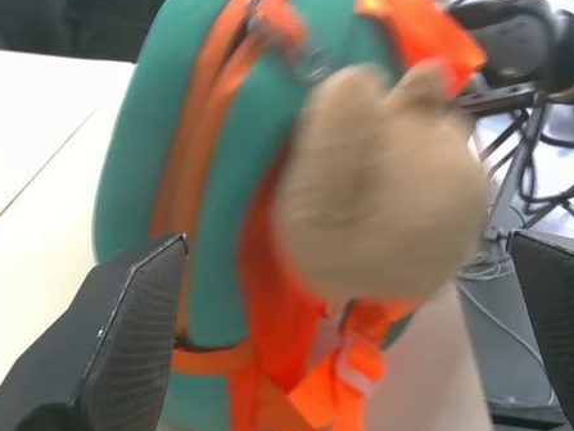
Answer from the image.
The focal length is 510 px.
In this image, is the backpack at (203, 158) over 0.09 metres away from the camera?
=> Yes
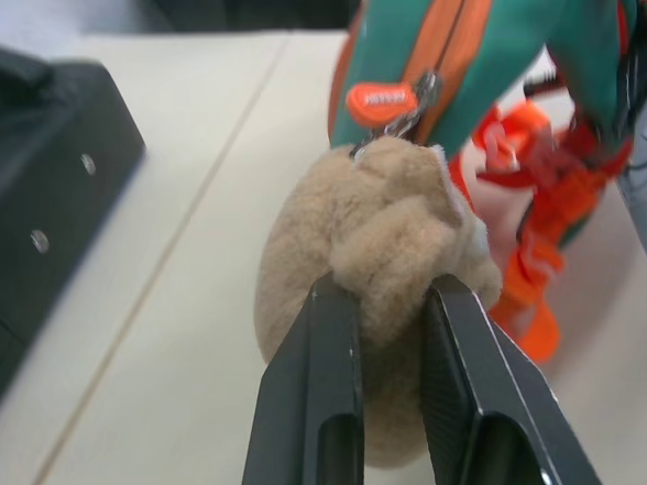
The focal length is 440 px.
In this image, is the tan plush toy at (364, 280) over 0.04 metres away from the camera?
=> Yes
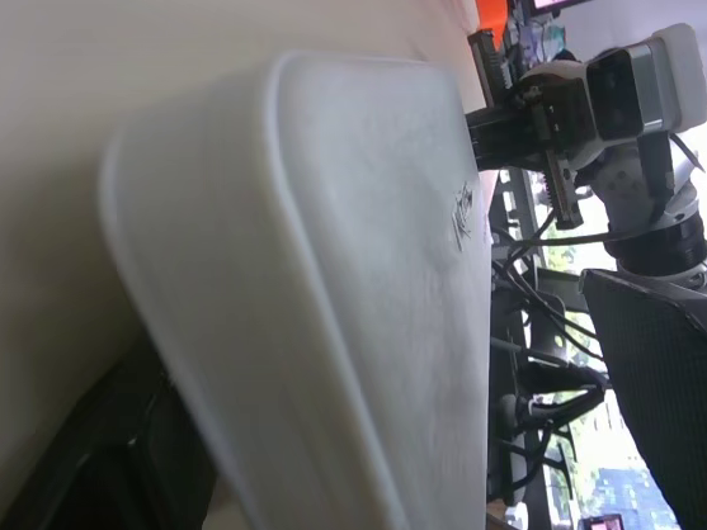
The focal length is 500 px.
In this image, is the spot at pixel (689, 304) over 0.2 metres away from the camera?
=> No
